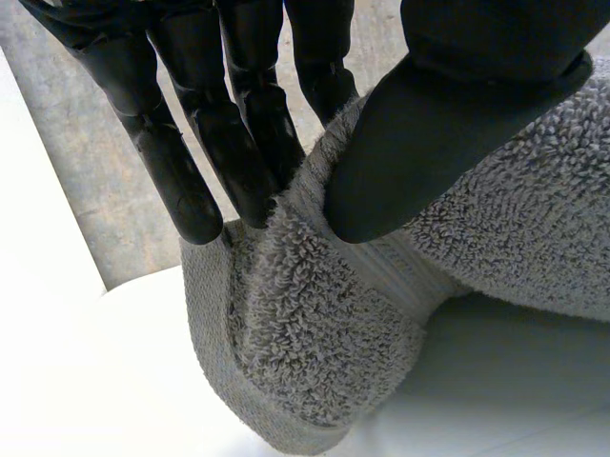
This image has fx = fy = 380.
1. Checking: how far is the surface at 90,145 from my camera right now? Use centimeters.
62.5 cm
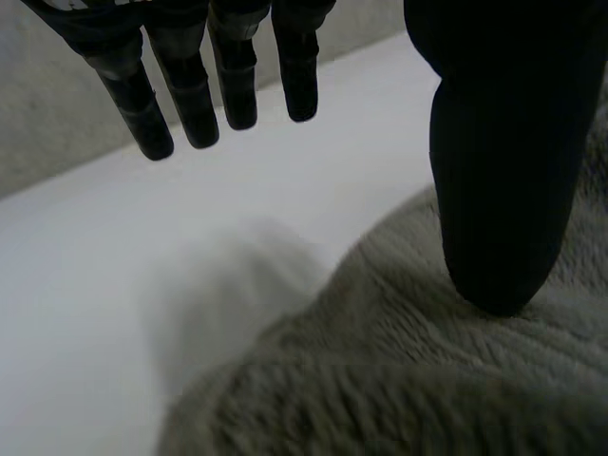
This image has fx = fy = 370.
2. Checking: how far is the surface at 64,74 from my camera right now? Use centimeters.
53.4 cm
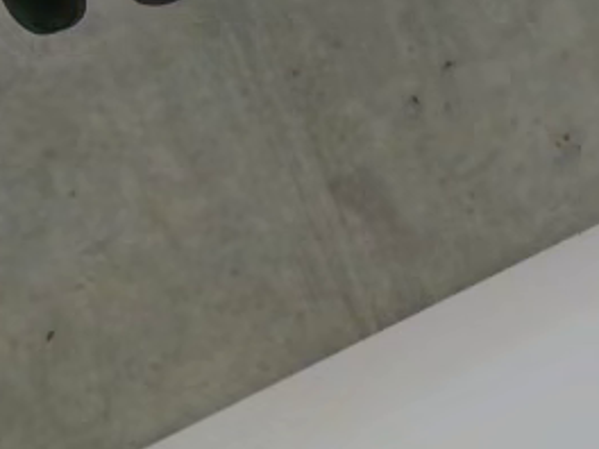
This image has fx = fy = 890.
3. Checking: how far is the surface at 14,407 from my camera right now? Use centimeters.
63.0 cm
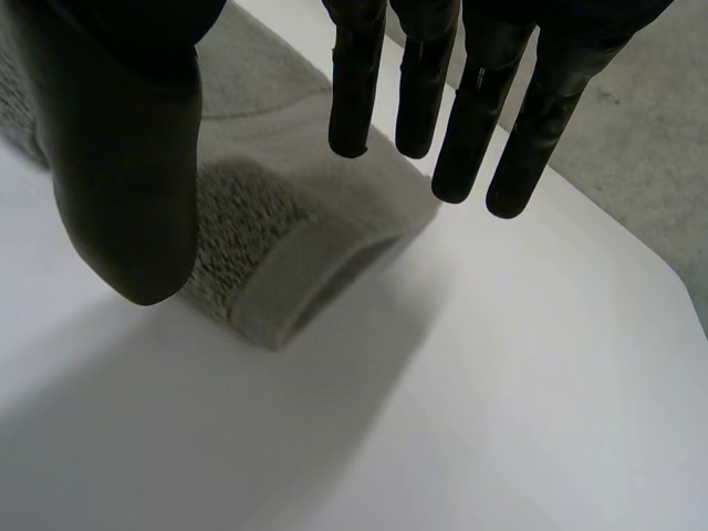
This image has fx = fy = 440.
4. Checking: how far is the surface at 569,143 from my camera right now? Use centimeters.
59.3 cm
